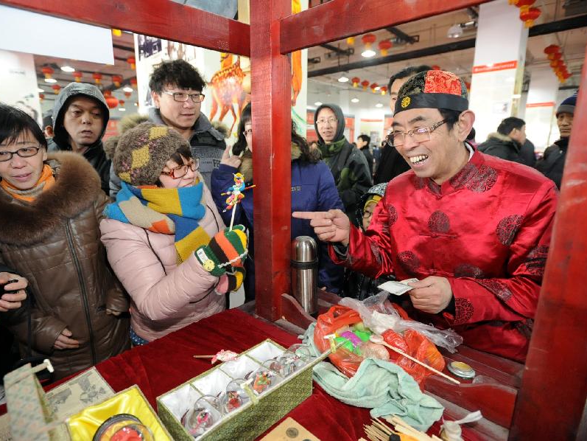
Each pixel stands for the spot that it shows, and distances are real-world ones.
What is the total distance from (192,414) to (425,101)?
4.38 feet

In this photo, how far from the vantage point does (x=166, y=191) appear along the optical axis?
4.80 ft

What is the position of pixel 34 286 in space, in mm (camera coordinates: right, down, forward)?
(-1204, 306, 1499)

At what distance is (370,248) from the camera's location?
1623 mm

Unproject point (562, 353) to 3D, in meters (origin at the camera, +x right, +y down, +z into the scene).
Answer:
(0.59, 0.29, 0.76)

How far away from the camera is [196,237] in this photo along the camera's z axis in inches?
61.3

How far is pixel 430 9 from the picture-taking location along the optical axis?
857 mm

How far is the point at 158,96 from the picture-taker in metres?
2.45

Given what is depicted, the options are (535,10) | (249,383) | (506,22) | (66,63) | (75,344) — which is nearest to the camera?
(249,383)

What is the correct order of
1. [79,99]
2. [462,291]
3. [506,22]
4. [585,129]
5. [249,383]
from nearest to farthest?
[585,129], [249,383], [462,291], [79,99], [506,22]

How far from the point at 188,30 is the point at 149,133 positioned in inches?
21.8

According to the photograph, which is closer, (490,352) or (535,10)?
(490,352)

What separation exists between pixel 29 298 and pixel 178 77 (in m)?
1.68

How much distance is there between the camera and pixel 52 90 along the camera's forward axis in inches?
674

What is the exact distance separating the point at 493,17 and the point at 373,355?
7658 mm

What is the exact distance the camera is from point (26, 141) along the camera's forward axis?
4.85 ft

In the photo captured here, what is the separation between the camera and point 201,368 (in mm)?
1099

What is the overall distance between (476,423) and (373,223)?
3.25 ft

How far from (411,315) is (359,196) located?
1.88 m

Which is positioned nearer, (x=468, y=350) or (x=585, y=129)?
(x=585, y=129)

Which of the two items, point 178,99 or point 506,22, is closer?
point 178,99

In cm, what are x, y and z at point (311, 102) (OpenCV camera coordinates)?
(95, -655, 1860)

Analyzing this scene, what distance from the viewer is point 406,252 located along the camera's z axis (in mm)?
1559
